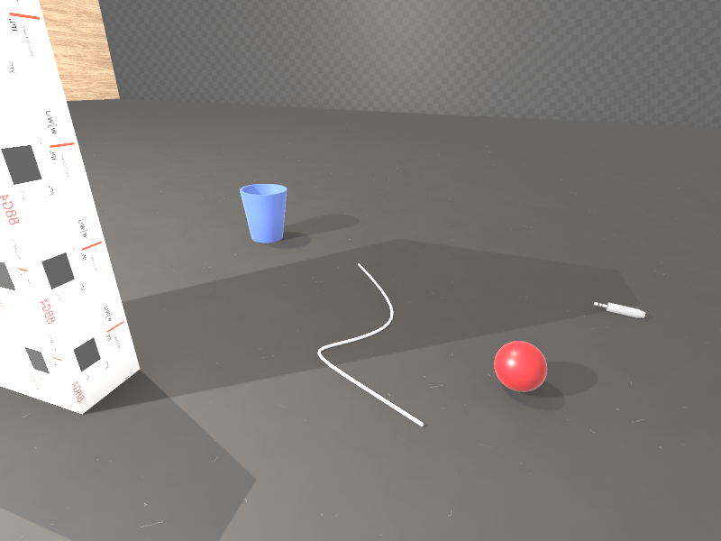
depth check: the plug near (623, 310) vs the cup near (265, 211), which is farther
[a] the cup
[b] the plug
[a]
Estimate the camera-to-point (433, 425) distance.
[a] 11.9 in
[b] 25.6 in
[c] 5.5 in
[a]
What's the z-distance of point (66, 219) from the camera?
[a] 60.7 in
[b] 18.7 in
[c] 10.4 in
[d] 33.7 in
[c]
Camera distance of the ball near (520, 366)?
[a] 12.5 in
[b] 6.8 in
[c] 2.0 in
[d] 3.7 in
[a]
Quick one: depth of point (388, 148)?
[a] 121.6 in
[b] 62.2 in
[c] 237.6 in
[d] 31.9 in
[b]
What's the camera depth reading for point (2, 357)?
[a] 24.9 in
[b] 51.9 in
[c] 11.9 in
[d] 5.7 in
[c]
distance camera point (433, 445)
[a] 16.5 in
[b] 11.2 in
[b]
